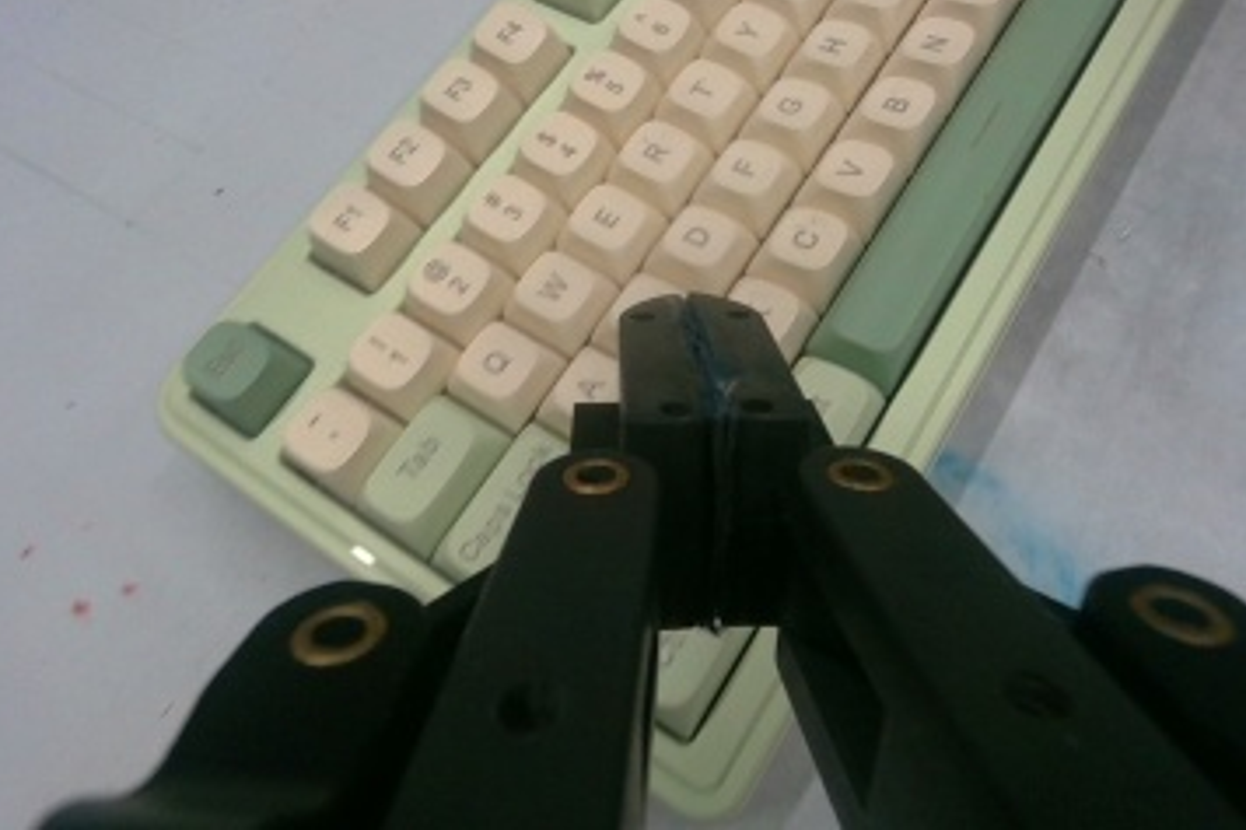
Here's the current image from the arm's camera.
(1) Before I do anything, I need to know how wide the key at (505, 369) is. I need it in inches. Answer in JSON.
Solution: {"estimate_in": 0.7}
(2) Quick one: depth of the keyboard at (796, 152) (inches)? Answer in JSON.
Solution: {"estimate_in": 6.2}
